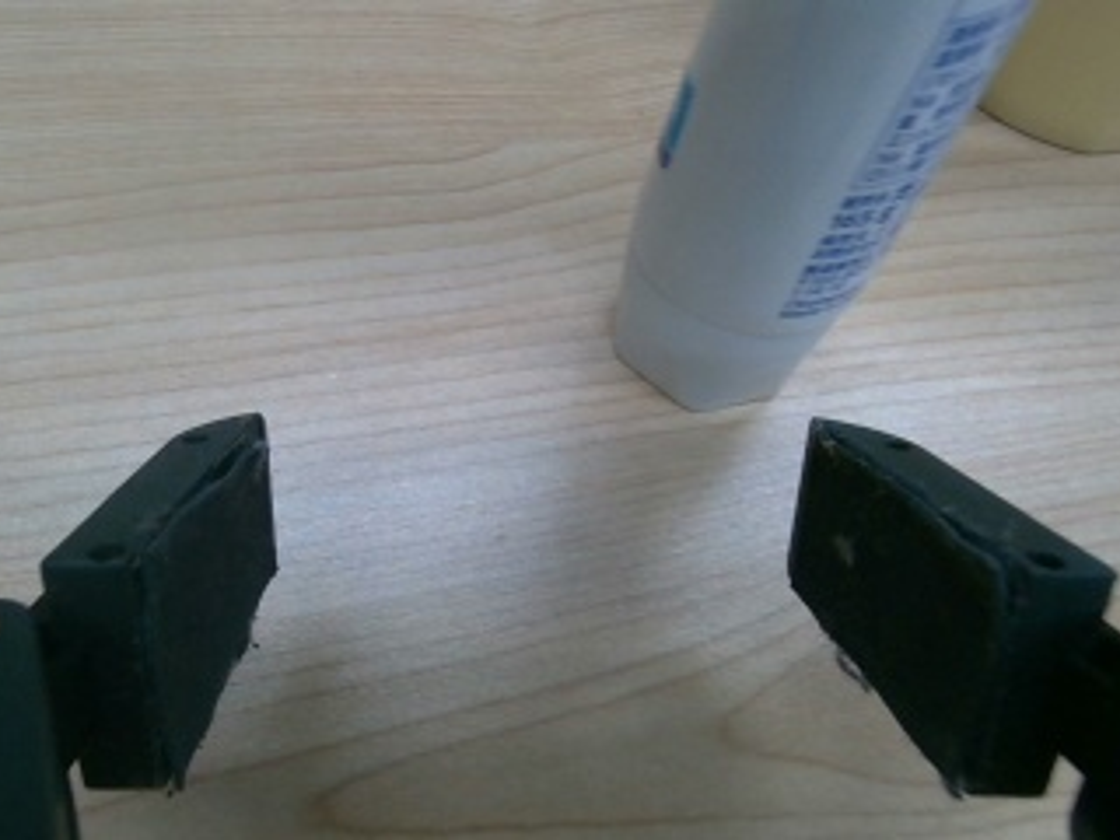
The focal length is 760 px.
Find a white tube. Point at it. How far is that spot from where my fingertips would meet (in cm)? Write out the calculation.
Where the fingertips would meet: pixel (527, 471), depth ≈ 11.4 cm
White tube: pixel (831, 92), depth ≈ 8.6 cm
Forward = object depth - fingertip depth = 8.6 - 11.4 = -2.8 cm
Right of the fingertips ≈ 3.3 cm
Down from the fingertips ≈ -4.5 cm
Total distance = √(forward² + right² + down²) = √((-2.8)² + 3.3² + (-4.5)²) = 6.2 cm
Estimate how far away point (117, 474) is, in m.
0.130
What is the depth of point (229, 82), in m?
0.183
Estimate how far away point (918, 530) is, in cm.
7.3
